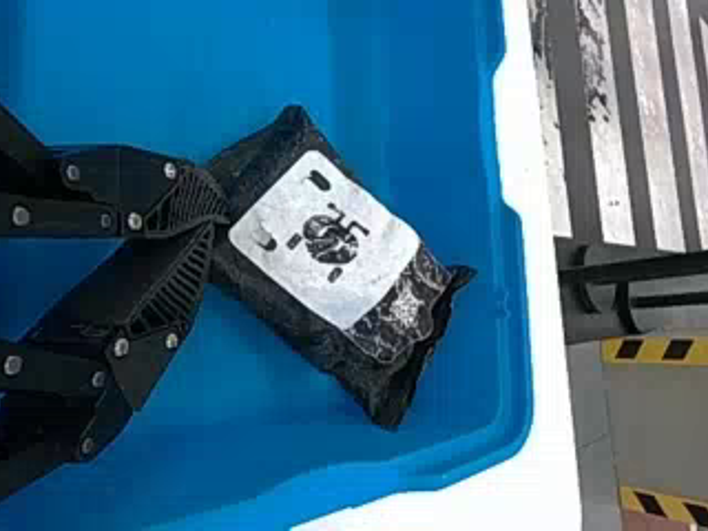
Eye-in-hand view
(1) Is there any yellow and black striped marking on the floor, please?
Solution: Yes, there are yellow and black markings on the floor.
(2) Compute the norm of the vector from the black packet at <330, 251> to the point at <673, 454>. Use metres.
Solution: The distance is about 2.22 metres.
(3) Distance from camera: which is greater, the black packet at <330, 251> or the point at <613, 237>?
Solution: That would be the point at <613, 237>.
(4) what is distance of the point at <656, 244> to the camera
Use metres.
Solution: The camera is 2.73 metres from the point at <656, 244>.
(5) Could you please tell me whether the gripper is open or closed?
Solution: The gripper is closed, with its fingertips brought together.
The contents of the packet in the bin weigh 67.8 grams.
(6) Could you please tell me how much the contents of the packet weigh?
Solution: The contents of the packet weigh 67.8 grams.
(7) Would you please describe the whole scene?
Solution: A black gripper reaches in from the left over a blue bin, with its fingertips at the edge of a black packet that has a white label. The bin sits beside a white surface. On the right, the background shows grey and white stripes, a dark bar and a floor with yellow and black markings.
